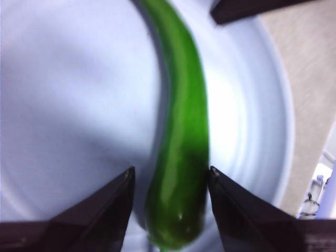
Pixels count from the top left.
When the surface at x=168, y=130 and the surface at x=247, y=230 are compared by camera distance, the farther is the surface at x=168, y=130.
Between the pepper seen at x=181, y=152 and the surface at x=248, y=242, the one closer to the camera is the surface at x=248, y=242.
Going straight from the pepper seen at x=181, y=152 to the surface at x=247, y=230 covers 0.068 m.
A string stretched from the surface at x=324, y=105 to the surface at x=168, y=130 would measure 0.255 m.
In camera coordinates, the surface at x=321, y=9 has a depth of 0.348 m.
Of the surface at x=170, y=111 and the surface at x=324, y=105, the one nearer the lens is the surface at x=170, y=111.
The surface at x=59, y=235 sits 0.061 m from the camera.
